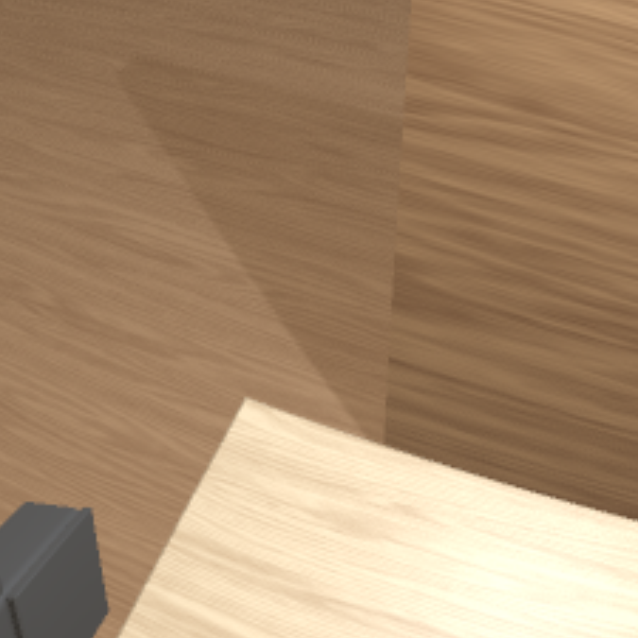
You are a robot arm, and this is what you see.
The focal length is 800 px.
What's the 3D distance the spot at pixel (x=157, y=588) to the spot at pixel (x=194, y=146) (m)? Format: JSON
=> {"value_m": 1.32}
Estimate the depth separation of the spot at pixel (x=4, y=375) relative to the spot at pixel (x=514, y=55). I need it in m. Format: JSON
=> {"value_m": 0.69}
Does the spot at pixel (x=324, y=171) appear deeper in the image than the spot at pixel (x=157, y=588)? Format: JSON
=> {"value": true}
How far into the scene is the spot at pixel (x=194, y=146), counting from the camera (m)? Format: JSON
=> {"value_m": 1.61}
